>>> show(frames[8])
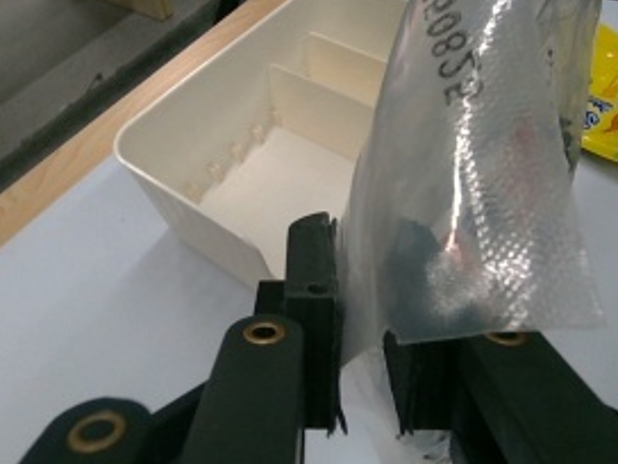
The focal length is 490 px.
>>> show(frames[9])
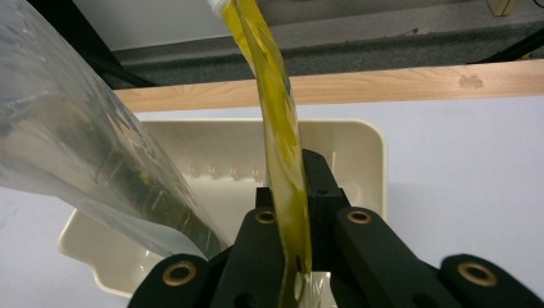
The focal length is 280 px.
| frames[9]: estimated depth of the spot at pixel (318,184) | 8.5 cm. |
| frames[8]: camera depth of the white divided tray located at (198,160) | 36.3 cm. |
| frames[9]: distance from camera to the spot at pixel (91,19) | 139.5 cm. |
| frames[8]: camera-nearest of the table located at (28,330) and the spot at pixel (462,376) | The spot at pixel (462,376). |
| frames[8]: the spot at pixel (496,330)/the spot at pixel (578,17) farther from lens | The spot at pixel (578,17). |
